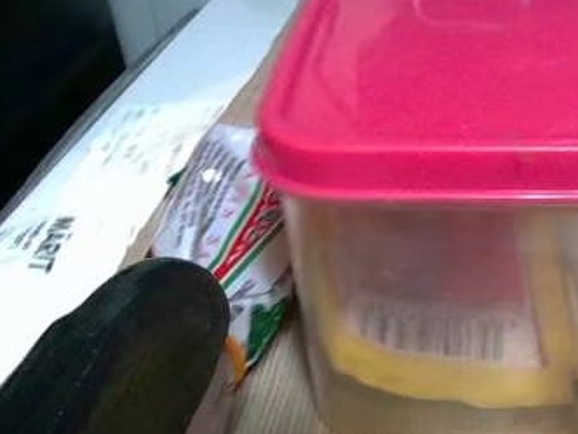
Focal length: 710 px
**Question:** Is pixel <413, 297> less than 1.8 in from the camera? Yes or no?
**Answer:** No

**Question:** what is distance of pixel <63, 358> to the camera
(Unit: inches)
**Answer:** I'd estimate 2.9 in.

**Question:** Looking at this photo, what's the depth of the pink lid near <470, 79>? (Unit: inches)
**Answer:** Approximately 4.4 in.

**Question:** What's the distance from my viewpoint to pixel <554, 161>? (Unit: inches)
**Answer:** 3.6 in from the camera.

